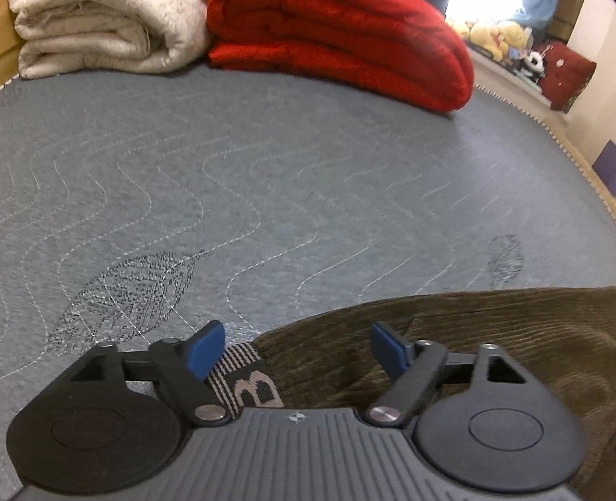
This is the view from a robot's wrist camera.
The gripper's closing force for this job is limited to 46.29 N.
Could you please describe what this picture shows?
A two-fingered gripper is over a dark brown garment on a grey quilted bed cover, with folded red and cream bedding and some soft toys in the background.
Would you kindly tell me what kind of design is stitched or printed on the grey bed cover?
Wavy lines and leaf-like shapes
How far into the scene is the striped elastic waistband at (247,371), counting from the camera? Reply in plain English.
The striped elastic waistband at (247,371) sits 16.0cm from the camera.
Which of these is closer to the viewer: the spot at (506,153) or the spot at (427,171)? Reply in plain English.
In this photo, of the spot at (506,153) and the spot at (427,171), the one closer to the camera is the spot at (427,171).
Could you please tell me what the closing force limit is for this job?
46.29 N
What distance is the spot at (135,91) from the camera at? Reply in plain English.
From the viewpoint of this photo, the spot at (135,91) is 40.5cm away.
